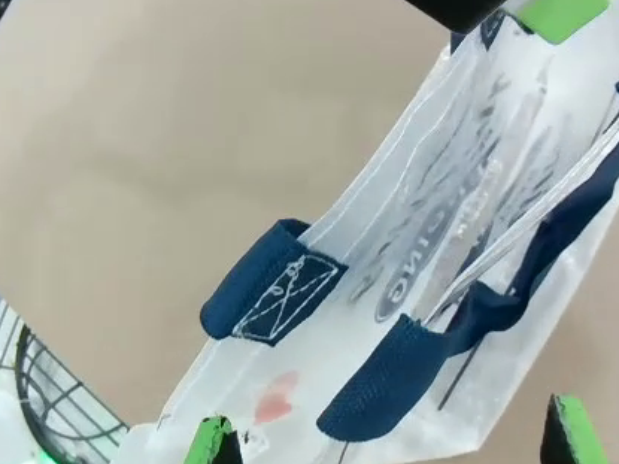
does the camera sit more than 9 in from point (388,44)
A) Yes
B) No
A)

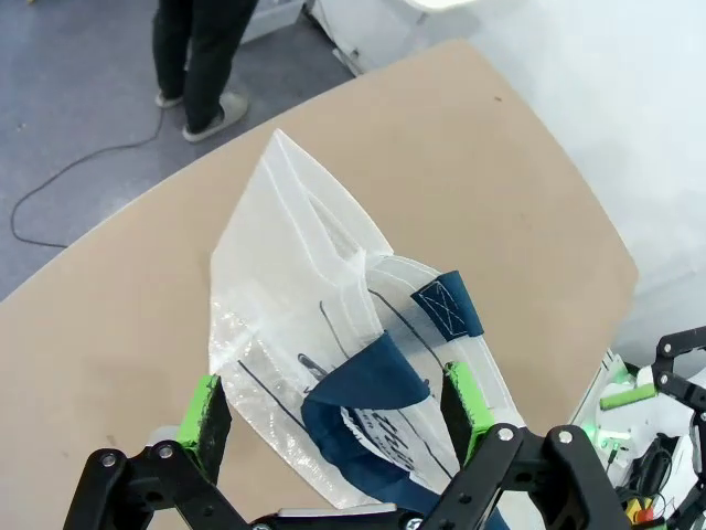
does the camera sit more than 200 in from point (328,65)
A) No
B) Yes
A)

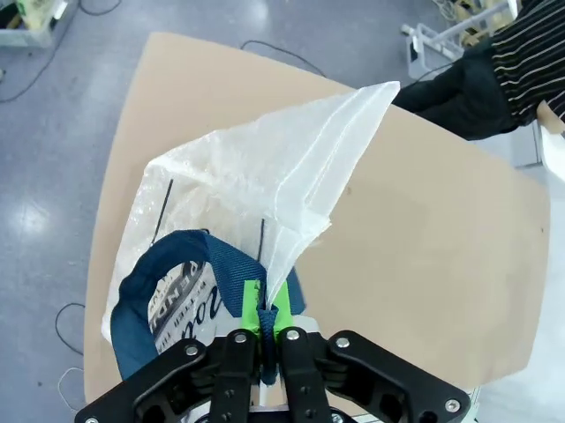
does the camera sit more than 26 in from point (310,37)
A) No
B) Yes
B)

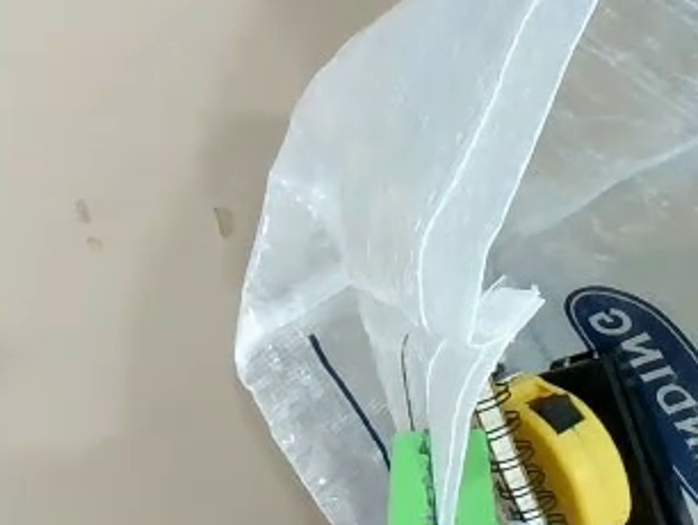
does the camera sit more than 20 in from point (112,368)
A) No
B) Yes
A)

